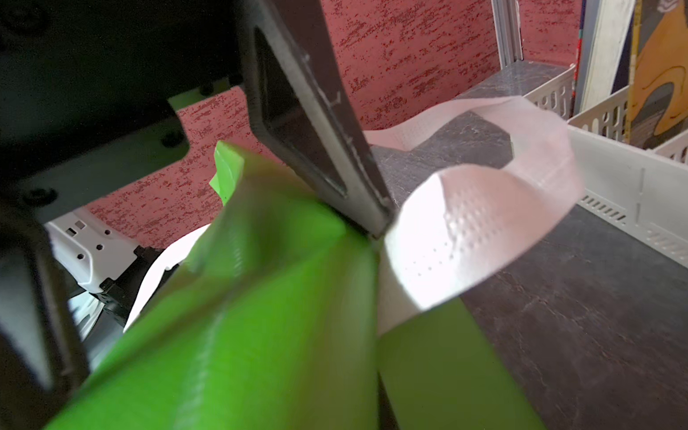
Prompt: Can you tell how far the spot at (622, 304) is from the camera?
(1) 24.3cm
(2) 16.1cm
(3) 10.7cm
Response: 1

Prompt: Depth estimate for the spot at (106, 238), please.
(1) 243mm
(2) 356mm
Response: 2

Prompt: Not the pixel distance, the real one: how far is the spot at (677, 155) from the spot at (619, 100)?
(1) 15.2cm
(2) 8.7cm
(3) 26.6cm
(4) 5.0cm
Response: 2

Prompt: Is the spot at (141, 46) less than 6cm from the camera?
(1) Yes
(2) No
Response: 2

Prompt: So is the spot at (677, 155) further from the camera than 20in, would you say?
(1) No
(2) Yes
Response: 1

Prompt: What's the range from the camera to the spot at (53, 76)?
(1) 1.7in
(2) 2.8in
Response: 2

